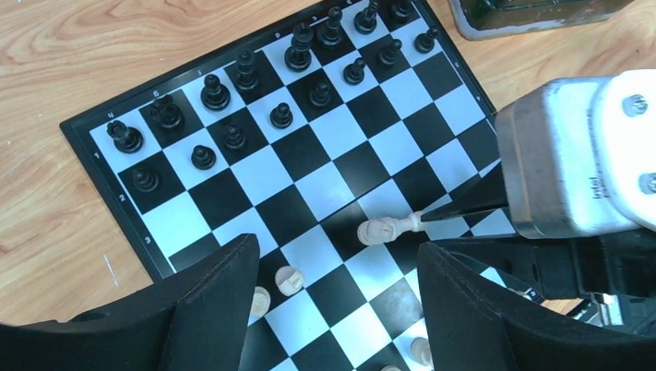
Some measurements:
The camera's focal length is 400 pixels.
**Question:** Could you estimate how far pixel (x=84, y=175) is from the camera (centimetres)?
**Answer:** 26.8

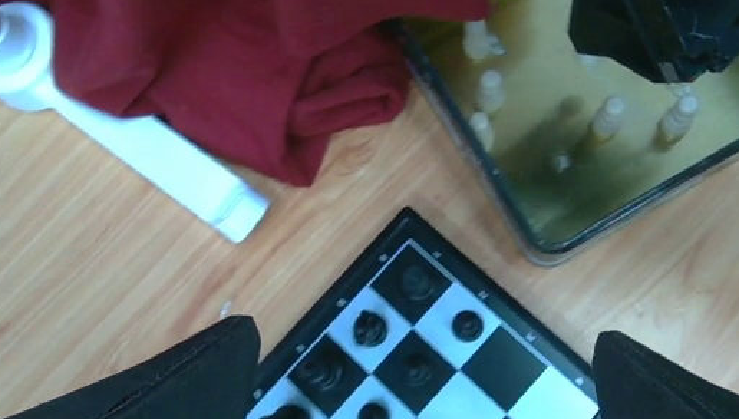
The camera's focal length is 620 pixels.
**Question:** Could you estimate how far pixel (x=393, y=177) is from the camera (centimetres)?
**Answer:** 35.0

